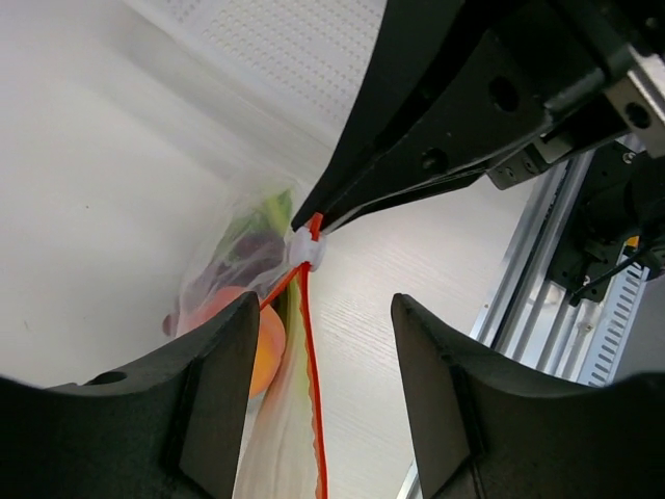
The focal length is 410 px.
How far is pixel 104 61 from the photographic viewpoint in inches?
16.81

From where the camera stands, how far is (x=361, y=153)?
13.2 centimetres

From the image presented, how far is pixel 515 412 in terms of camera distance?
2.19 inches

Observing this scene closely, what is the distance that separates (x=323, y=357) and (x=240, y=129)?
0.841ft

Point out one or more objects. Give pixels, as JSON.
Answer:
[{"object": "orange-red zipper strip", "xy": [310, 353]}]

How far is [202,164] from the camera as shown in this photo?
16.68 inches

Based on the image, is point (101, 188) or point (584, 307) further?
point (584, 307)

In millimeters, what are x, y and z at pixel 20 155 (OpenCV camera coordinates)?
(-313, -98, 399)

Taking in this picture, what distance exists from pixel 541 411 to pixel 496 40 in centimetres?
6.6

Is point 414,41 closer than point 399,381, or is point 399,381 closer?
point 414,41

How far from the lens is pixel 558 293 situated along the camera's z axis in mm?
459

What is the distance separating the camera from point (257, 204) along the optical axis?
42.4 cm

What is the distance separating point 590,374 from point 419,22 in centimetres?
48.3

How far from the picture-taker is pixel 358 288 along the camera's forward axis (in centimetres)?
42.6

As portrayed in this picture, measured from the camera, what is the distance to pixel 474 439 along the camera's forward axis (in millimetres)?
71

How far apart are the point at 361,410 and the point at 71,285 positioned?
1.010ft

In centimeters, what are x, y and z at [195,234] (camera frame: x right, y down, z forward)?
(-14.0, -1.9, 41.1)

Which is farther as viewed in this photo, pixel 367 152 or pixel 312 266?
pixel 312 266
